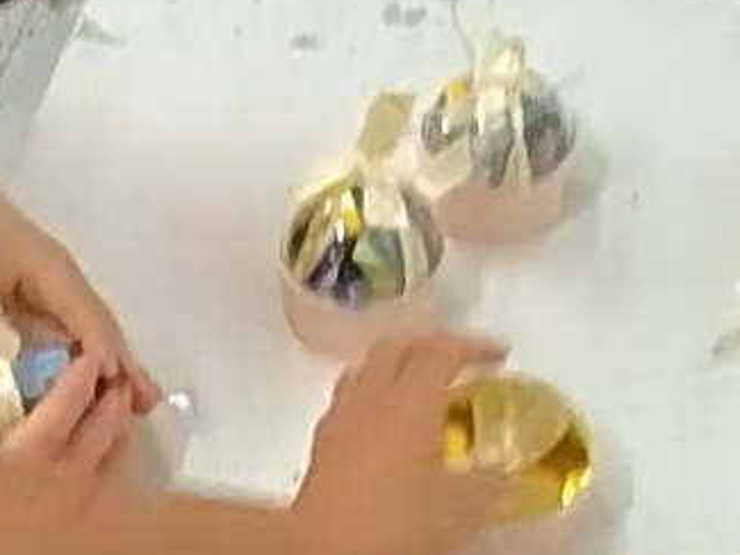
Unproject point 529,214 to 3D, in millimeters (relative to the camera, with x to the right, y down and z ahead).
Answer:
(87, -34, 781)

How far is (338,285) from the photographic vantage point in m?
0.701

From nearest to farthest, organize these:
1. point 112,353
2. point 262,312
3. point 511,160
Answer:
point 112,353
point 511,160
point 262,312

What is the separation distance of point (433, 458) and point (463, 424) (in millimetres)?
153

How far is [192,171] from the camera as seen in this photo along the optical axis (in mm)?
870

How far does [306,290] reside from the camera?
71.4 centimetres

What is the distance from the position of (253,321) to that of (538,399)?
0.742ft

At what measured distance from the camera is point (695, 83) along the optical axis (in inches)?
33.64

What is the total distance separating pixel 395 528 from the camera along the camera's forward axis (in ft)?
1.680

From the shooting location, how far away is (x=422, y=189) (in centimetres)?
71.3

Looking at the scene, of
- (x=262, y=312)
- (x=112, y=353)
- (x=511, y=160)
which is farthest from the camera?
(x=262, y=312)

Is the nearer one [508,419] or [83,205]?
[508,419]

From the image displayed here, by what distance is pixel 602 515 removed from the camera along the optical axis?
65.3 centimetres

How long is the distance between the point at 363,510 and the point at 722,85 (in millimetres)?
447

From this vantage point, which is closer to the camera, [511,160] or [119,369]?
[119,369]

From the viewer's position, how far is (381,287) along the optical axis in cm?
70.2

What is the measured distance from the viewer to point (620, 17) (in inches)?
35.20

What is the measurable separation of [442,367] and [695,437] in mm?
180

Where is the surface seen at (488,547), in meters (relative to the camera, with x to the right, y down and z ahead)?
(0.053, 0.122, 0.636)

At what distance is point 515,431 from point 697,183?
0.216 meters

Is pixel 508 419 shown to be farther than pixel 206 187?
No

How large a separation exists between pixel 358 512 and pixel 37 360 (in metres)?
0.197

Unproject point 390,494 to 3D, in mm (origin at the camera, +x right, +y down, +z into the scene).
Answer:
(8, 80, 520)
